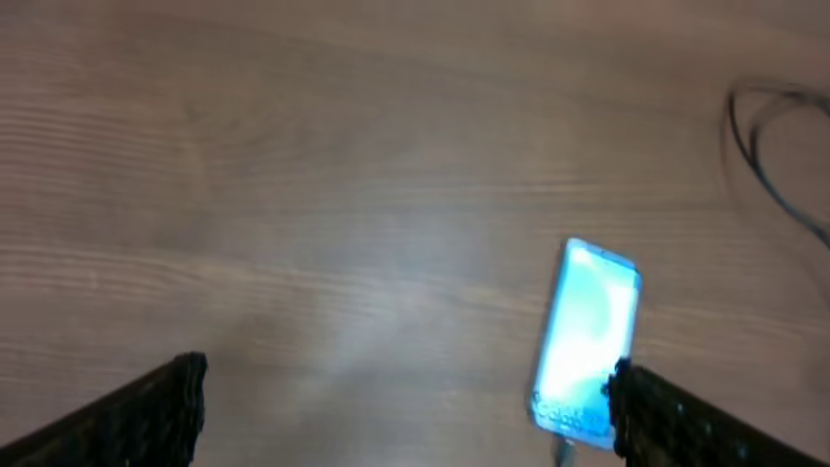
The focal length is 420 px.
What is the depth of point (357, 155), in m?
0.361
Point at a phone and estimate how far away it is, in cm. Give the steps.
Pixel: (589, 332)
Endpoints: (568, 437), (607, 250)
Span in the image = √((607 - 568)² + (437 - 250)²) = 191 px
Real span ≈ 16.4 cm
Depth = focal length × real span / span in the image = 420 × 16.4 / 191 = 36.1 cm
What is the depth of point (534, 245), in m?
0.378
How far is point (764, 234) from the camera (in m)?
0.441
